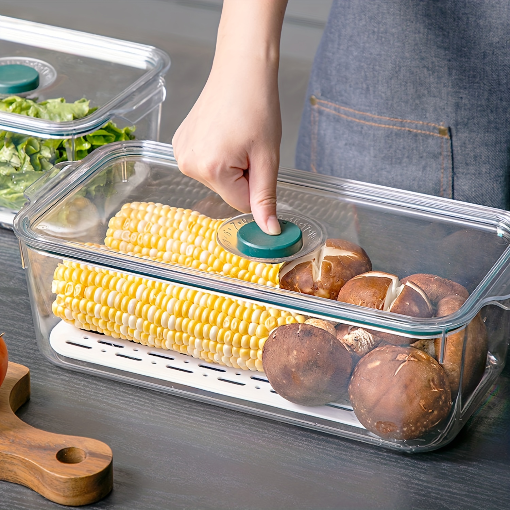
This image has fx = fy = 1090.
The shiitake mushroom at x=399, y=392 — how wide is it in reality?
Roughly 58 mm.
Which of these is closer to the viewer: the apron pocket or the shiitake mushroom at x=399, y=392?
Should be the shiitake mushroom.
